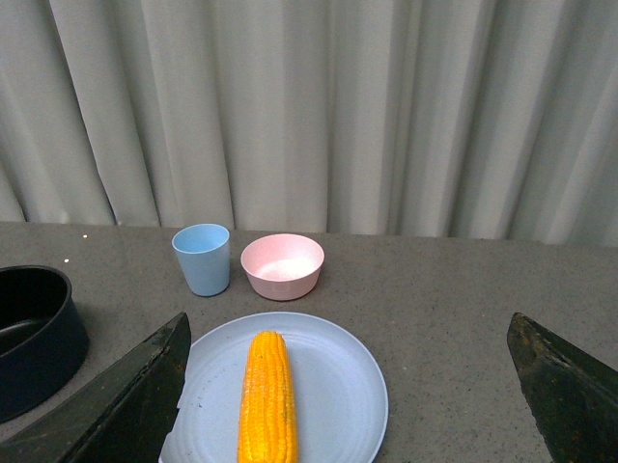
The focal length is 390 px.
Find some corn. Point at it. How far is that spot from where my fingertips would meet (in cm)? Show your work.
Where the fingertips would meet: at (339, 322), depth ≈ 10.0 cm
Corn: at (267, 405), depth ≈ 33.9 cm
Forward = object depth - fingertip depth = 33.9 - 10.0 = 23.9 cm
Right of the fingertips ≈ -4.5 cm
Down from the fingertips ≈ 12.8 cm
Straight-line distance = √(forward² + right² + down²) = √(23.9² + (-4.5)² + 12.8²) = 27.5 cm
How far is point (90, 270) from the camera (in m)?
0.61
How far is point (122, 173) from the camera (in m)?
0.66
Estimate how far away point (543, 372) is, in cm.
8.5
